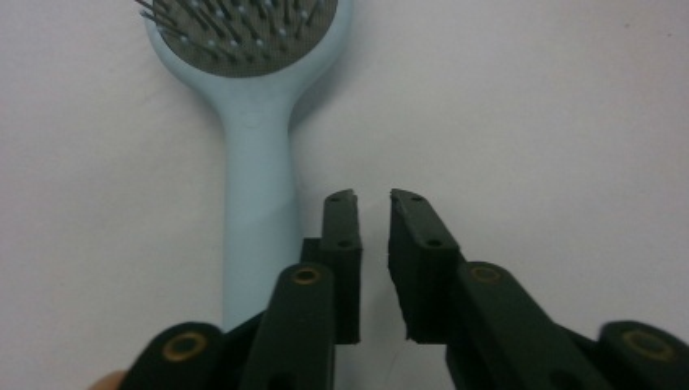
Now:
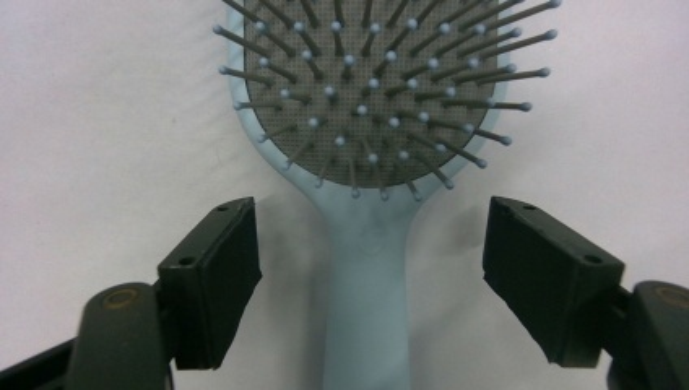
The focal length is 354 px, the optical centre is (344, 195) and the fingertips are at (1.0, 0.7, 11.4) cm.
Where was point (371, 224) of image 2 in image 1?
[251, 104]
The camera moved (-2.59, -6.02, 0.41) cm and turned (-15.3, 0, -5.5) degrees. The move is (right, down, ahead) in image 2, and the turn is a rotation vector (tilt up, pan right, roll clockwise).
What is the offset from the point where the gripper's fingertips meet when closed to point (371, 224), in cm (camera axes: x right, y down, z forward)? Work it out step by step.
Match in image 1: (251, 104)
Lens distortion: small
Without the rotation = (251, 104) rotated by (15.3, 0, 5.5) degrees = (255, -17)
Parallax in y = -17 − 224 = -241 px
Pixels from centre = -17 − 195 = -212 px
Depth = (focal length × move down − pixels from centre × move ahead) / parallax = (354 × (-6.02) − (-212) × 0.41) / (-241) = (-2131.08 − (-86.92)) / (-241) = -2044.16 / (-241) = 8.5 cm
Right of the camera = (x − centre x) × depth / focal length = (371 − 344) × 8.5 / 354 = 0.6 cm
Down from the camera = (y − centre y) × depth / focal length = (224 − 195) × 8.5 / 354 = 0.7 cm
Offset = (right, down, depth) − fingertips = (0.6, 0.7, 8.5) − (1.0, 0.7, 11.4) = (-0.4, 0.0, -2.9) cm
Between the fingers? maybe
